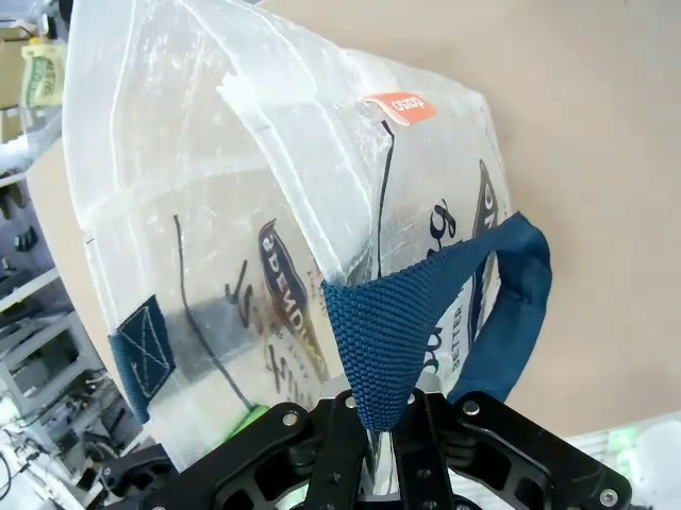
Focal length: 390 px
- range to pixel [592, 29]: 10.3 in
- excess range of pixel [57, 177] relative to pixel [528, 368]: 3.1 in
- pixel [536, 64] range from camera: 11.6 in
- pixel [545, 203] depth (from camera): 13.4 in
